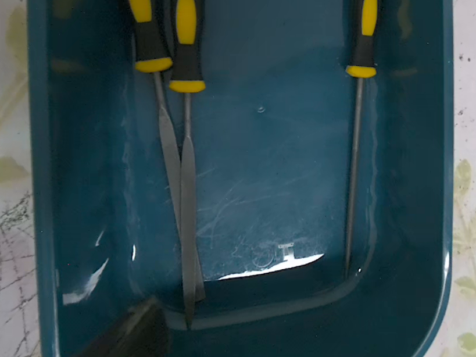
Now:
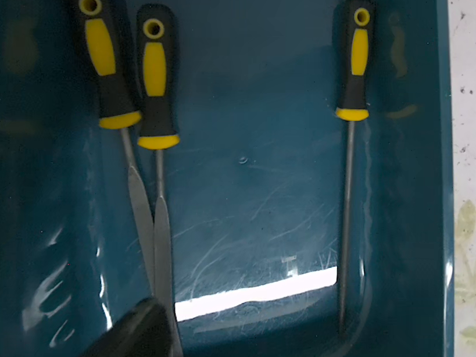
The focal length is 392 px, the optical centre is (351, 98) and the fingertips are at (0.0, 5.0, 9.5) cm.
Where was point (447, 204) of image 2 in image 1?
[448, 161]
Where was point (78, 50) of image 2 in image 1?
out of view
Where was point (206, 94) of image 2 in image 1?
[229, 47]
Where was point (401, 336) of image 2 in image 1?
[401, 280]
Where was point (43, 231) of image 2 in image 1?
[86, 165]
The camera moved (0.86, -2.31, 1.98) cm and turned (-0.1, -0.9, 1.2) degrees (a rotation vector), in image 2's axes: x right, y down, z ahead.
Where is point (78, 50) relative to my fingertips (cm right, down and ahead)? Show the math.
Match in image 1: out of view, so can't triangulate
Depth by eye: about 17.2 cm
Right of the camera = (x - centre x) * depth / focal length = (78 - 351) * 17.2 / 392 = -12.0 cm
Down from the camera = (y - centre y) * depth / focal length = (50 - 98) * 17.2 / 392 = -2.1 cm
Offset = (right, down, depth) - fingertips = (-12.0, -2.1, 17.2) - (0.0, 5.0, 9.5) = (-12.0, -7.1, 7.7) cm
Between the fingers? no
